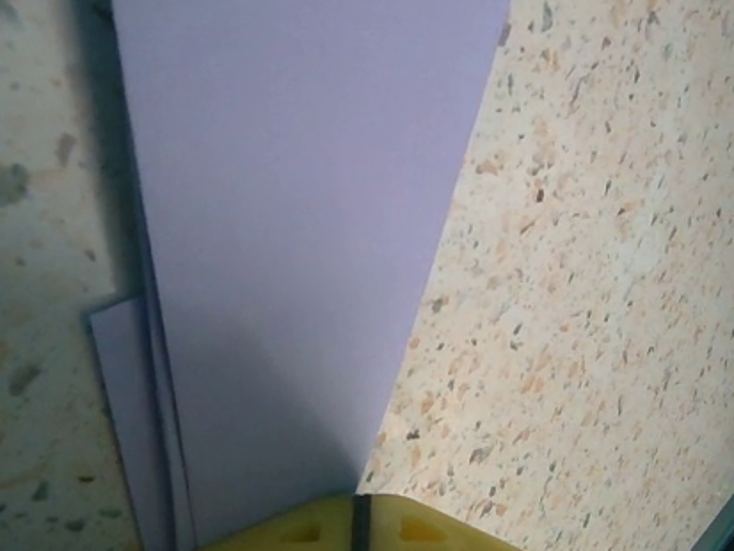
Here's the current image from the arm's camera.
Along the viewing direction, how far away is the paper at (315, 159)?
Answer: Somewhere near 70 millimetres.
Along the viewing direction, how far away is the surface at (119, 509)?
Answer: Somewhere near 67 millimetres.
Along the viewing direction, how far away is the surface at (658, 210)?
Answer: Somewhere near 141 millimetres.
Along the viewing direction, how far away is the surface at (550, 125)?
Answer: Somewhere near 102 millimetres.
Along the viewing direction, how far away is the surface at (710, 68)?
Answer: Somewhere near 138 millimetres.
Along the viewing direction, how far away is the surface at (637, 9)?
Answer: Somewhere near 111 millimetres.
